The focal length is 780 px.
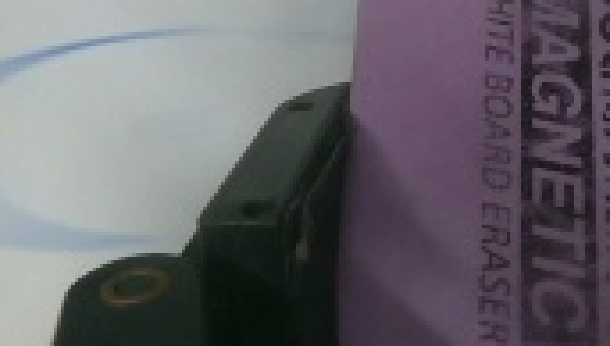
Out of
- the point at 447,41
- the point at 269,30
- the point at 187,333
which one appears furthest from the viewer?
the point at 269,30

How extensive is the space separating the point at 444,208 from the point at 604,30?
2.6 centimetres

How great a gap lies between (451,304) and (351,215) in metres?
0.014

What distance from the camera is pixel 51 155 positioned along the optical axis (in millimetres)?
130

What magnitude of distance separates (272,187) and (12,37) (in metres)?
0.082

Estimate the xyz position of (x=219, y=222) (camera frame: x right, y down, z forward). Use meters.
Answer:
(-0.007, 0.004, 0.068)

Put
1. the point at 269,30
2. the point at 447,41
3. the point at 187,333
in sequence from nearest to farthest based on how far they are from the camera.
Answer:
the point at 187,333 < the point at 447,41 < the point at 269,30

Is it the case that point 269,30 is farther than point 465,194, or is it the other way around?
point 269,30

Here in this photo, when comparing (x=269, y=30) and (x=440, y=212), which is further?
(x=269, y=30)

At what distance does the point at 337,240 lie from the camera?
0.262 feet

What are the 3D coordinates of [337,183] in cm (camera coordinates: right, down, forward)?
(0.3, 0.1, 8.0)

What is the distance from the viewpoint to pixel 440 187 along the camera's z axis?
7.9 cm

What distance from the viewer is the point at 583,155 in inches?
3.00

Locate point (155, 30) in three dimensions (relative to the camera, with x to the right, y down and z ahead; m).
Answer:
(-0.024, -0.023, 0.133)

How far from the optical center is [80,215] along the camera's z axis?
126mm

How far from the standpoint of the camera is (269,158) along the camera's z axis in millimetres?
77

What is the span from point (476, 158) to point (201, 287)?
0.030 m

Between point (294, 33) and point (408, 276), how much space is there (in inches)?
2.39

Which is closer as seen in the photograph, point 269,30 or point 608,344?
point 608,344

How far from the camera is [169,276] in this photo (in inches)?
2.74

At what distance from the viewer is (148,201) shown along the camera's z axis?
0.408 ft

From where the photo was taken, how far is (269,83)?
0.414ft

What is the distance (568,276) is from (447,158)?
1.7cm
